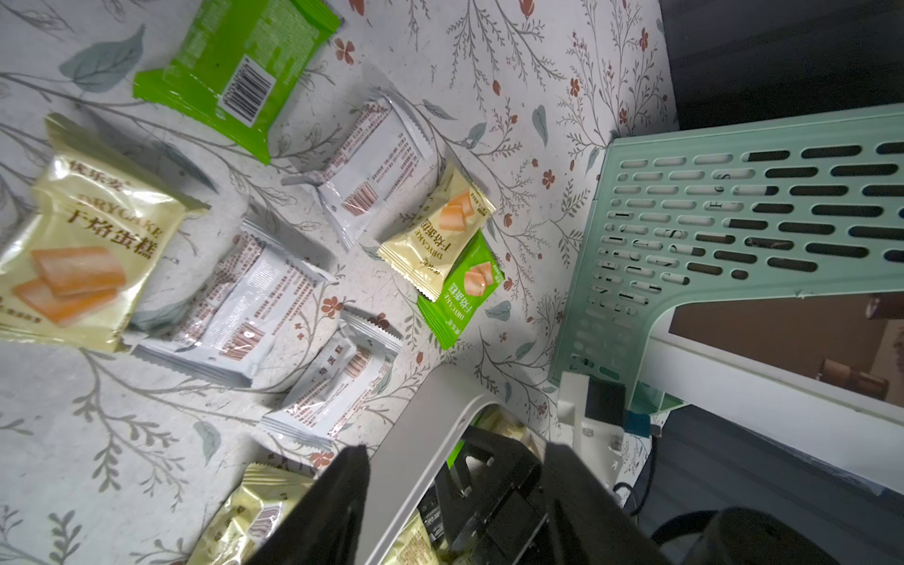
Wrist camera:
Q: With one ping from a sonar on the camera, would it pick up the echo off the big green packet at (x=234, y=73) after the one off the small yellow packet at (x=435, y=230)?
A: No.
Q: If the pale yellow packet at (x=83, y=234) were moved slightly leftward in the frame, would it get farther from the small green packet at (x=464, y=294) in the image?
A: Yes.
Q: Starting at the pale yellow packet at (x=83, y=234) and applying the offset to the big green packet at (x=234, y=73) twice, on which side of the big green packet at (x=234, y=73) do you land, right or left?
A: Right.
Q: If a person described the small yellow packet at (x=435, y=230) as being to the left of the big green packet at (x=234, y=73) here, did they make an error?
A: Yes.
